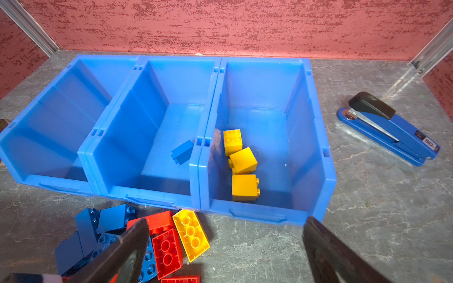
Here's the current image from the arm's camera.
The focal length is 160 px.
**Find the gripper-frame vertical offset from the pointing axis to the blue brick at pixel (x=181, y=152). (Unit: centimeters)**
Go 6.1cm down.

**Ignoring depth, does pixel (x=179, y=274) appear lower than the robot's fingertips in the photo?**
Yes.

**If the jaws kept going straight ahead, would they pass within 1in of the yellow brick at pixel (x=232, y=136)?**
No

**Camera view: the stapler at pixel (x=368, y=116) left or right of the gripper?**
Pretty sure it's right.

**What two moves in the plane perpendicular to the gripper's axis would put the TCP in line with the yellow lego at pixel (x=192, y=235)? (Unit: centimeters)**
Shift 4.7cm left and 13.3cm down.

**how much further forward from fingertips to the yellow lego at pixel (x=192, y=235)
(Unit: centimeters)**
Roughly 8.5cm ahead of the tips.

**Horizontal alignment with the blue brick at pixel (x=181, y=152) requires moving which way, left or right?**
Confirmed: left.

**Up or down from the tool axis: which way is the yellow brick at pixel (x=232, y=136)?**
Move down.

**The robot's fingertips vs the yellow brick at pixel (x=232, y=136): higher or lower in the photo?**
In the photo, the robot's fingertips appear lower than the yellow brick at pixel (x=232, y=136).

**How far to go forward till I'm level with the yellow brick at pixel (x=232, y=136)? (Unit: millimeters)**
Looks like 196mm.

